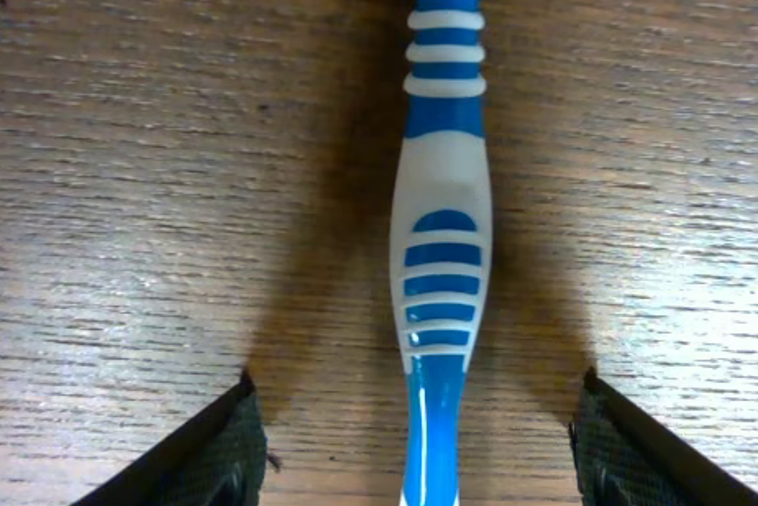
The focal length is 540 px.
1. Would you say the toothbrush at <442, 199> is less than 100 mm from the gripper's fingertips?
Yep
